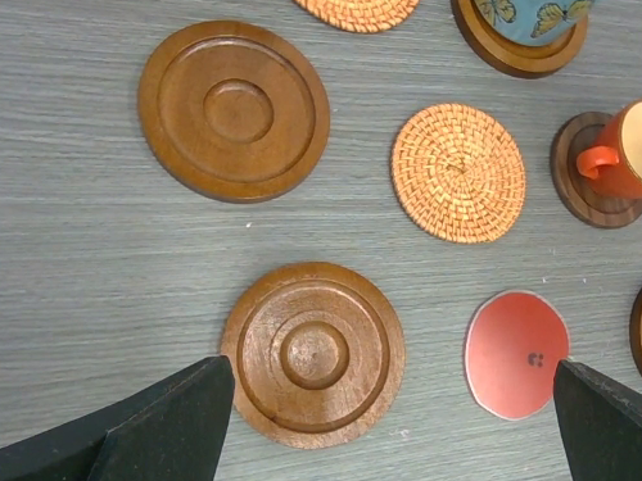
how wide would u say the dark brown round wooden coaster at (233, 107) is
The dark brown round wooden coaster at (233, 107): about 109 millimetres.
